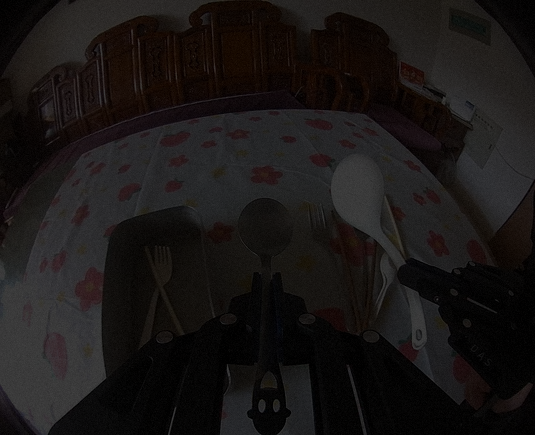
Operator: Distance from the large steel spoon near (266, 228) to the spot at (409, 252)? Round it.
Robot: 24 cm
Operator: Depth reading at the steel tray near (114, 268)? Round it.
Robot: 19 cm
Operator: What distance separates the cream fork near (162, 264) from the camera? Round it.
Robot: 23 cm
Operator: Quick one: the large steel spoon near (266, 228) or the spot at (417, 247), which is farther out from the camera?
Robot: the spot at (417, 247)
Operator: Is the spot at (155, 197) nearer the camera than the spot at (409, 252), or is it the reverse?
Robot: the spot at (409, 252)
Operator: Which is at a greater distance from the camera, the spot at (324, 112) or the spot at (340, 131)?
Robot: the spot at (324, 112)
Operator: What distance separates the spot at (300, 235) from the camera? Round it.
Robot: 27 cm
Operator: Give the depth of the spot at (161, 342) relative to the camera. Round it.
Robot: 6 cm
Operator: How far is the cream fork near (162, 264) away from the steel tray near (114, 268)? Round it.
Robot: 6 cm
